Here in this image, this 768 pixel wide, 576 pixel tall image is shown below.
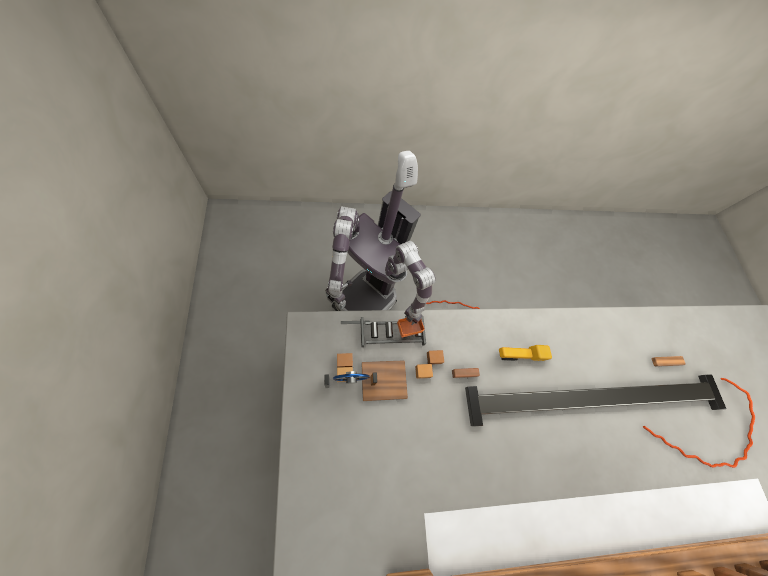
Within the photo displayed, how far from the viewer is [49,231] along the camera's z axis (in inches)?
55.34

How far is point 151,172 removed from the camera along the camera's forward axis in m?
2.187

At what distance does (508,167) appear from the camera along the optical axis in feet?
9.843

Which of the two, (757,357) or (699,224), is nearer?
(757,357)

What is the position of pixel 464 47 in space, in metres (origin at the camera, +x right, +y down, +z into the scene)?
(0.487, -1.454, 2.004)

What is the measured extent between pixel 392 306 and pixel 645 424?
1860 millimetres

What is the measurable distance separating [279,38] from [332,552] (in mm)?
2755

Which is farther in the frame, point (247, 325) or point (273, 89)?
point (247, 325)

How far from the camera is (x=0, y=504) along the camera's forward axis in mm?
1196

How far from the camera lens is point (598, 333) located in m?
2.267

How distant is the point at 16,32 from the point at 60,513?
1.974 metres

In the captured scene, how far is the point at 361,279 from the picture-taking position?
2772mm

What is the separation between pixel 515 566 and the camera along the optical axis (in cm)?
168.9

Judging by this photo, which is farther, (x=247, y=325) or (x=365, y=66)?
(x=247, y=325)

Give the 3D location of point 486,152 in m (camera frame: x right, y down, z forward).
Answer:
(0.870, -1.150, 2.813)

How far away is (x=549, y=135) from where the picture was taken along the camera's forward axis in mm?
2681

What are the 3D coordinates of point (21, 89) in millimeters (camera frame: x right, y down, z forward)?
(-1404, -769, 1283)

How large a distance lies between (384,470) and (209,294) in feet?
6.639

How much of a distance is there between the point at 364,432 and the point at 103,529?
1.428 metres

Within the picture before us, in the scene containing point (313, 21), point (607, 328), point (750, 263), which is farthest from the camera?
point (750, 263)

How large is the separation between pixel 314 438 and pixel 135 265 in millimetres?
1492

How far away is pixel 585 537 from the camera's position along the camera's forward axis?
5.843 ft

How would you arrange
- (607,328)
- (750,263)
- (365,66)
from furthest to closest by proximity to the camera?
(750,263), (607,328), (365,66)
